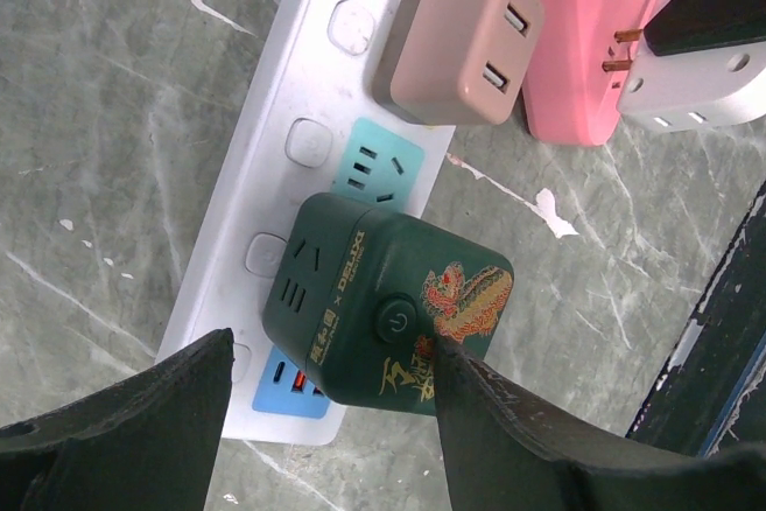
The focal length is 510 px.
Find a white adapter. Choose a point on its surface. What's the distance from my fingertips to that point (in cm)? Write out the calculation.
Where the fingertips would meet: at (331, 342), depth ≈ 14.9 cm
White adapter: at (711, 88), depth ≈ 16.0 cm
Ahead = object depth − fingertip depth = 16.0 − 14.9 = 1.1 cm
Right of the fingertips ≈ 12.2 cm
Down from the fingertips ≈ -8.0 cm
Total distance = √(ahead² + right² + down²) = √(1.1² + 12.2² + (-8.0)²) = 14.6 cm
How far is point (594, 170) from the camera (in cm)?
26.1
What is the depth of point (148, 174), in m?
0.203
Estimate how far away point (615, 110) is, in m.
0.210
